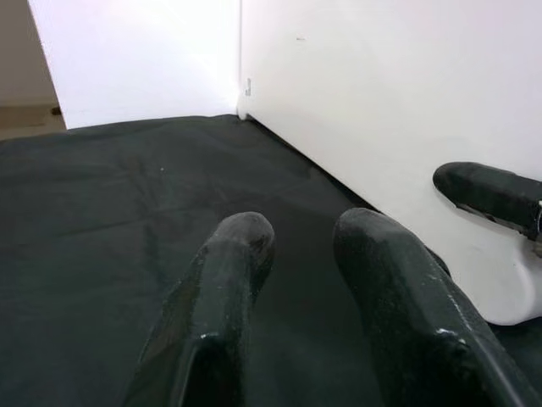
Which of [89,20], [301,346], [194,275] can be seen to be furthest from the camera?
[89,20]

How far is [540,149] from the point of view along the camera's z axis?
15.9 centimetres

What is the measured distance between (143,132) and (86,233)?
0.888ft

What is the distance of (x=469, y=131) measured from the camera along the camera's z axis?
0.624ft

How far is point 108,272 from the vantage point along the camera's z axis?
224 mm

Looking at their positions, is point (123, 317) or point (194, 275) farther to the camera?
point (123, 317)

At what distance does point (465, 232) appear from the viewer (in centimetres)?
21.9

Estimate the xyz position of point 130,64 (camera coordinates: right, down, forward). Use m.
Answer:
(-0.215, -0.214, 0.520)

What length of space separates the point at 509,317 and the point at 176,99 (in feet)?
1.750

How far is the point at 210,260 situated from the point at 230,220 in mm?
24

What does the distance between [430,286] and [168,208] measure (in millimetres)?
270

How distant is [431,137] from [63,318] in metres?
0.243

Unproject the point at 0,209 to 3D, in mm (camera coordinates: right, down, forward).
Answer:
(-236, 3, 296)

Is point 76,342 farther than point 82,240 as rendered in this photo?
No

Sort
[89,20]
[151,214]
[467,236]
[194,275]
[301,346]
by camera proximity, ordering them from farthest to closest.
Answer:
[89,20]
[151,214]
[467,236]
[301,346]
[194,275]

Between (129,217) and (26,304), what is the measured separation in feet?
0.338

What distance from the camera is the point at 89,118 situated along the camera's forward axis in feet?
1.709

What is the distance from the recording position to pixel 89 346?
0.176m

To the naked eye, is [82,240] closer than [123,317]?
No

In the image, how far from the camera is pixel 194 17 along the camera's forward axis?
532mm

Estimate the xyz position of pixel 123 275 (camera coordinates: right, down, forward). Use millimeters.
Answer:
(-97, 45, 222)

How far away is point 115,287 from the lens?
213 mm

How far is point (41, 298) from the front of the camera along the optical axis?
7.99 inches
